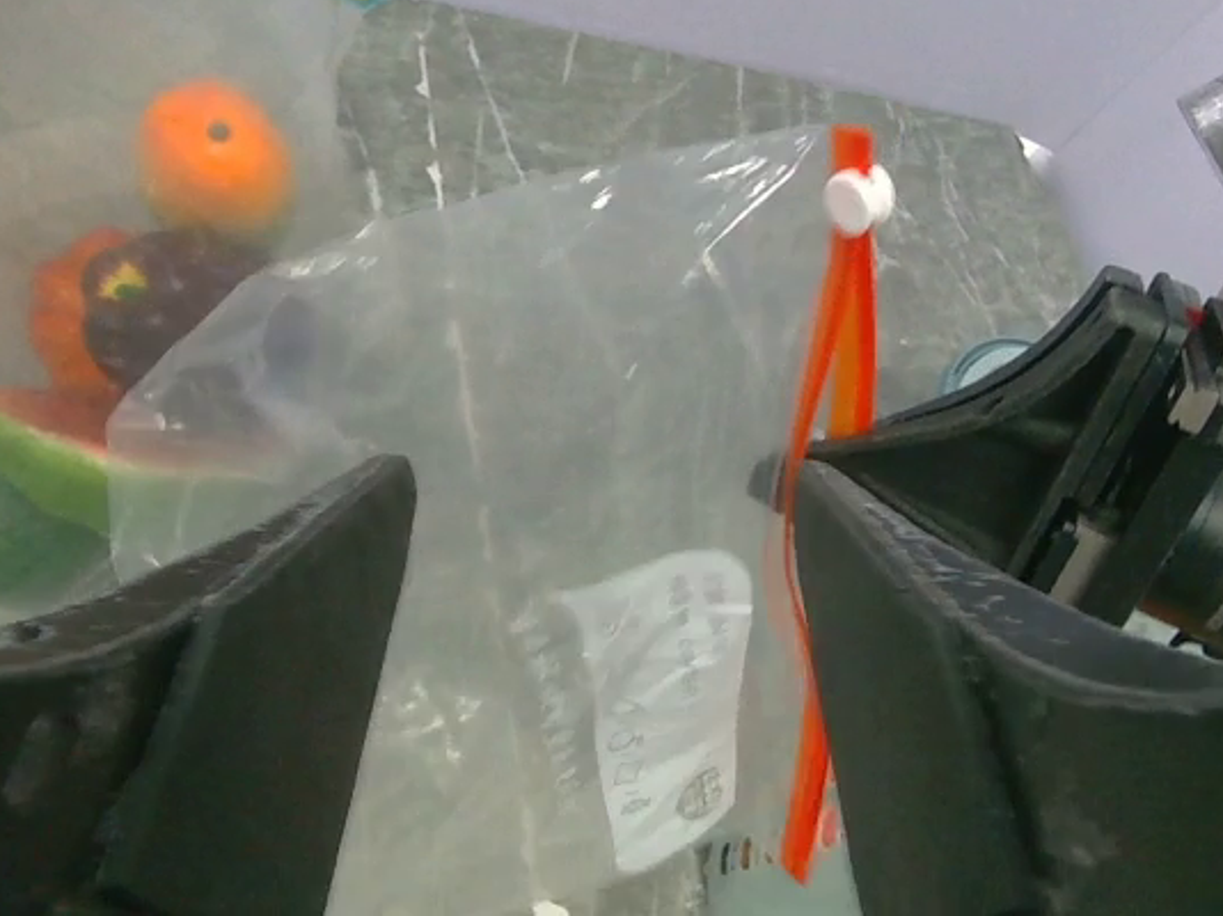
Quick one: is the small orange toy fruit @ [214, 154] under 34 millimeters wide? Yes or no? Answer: no
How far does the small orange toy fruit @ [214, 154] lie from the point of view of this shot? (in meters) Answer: approximately 0.327 meters
